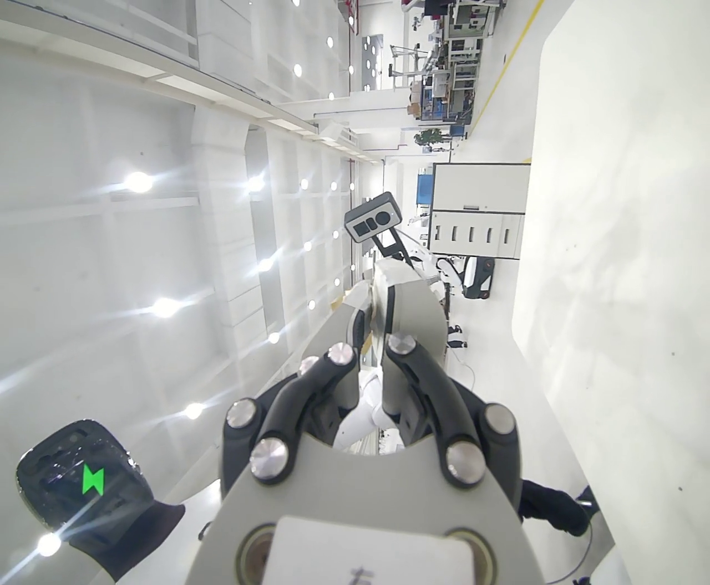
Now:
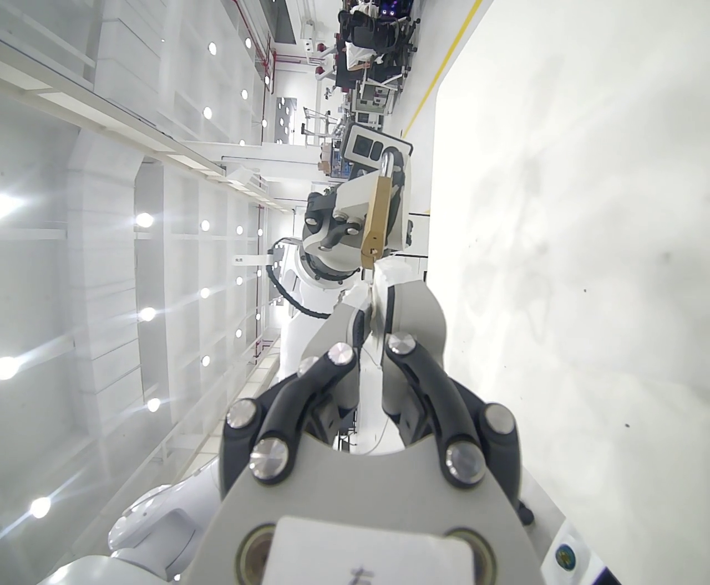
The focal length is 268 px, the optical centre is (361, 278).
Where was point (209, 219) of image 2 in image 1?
[307, 178]
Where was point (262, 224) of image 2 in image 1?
[353, 178]
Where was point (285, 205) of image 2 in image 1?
[375, 156]
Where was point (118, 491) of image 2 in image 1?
hidden
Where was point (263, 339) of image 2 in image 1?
hidden
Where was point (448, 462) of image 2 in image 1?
on the gripper
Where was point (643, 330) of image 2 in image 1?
out of view
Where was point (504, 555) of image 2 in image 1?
on the gripper
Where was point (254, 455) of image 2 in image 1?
on the gripper
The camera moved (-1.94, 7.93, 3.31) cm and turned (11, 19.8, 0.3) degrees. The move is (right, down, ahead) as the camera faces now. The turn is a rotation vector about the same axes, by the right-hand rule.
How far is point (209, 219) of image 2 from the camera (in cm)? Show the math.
Match in image 1: (307, 178)
Lens distortion: small
Without the rotation = (307, 178) rotated by (-11, -19.8, -0.3) degrees = (204, 225)
Disparity in y = 225 - 219 = 6 px, too small to triangulate
Estimated depth ≈ 484.9 cm
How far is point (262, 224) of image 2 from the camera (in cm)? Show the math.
Match in image 1: (353, 178)
Lens distortion: small
Without the rotation = (353, 178) rotated by (-11, -19.8, -0.3) degrees = (258, 229)
Disparity in y = 229 - 224 = 5 px, too small to triangulate
Estimated depth ≈ 647.1 cm
